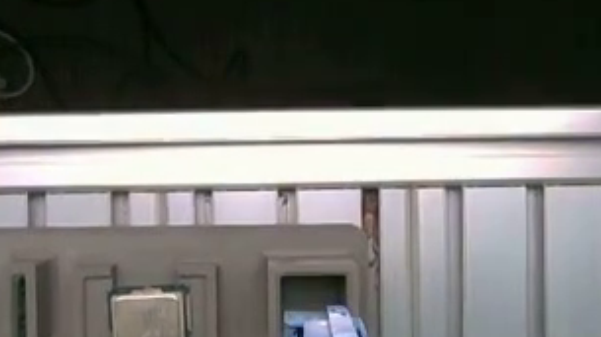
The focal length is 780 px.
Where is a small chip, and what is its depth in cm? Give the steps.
Location: (146, 314)
Endpoints: (113, 326), (186, 326)
Size in the image = 186 − 113 = 73 px
Physical size ≈ 3.3 cm
Depth = focal length × physical size ÷ size in the image = 780 × 3.3 ÷ 73 = 35.3 cm
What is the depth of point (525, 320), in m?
0.38
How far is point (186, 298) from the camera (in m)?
0.36
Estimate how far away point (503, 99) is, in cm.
122.1
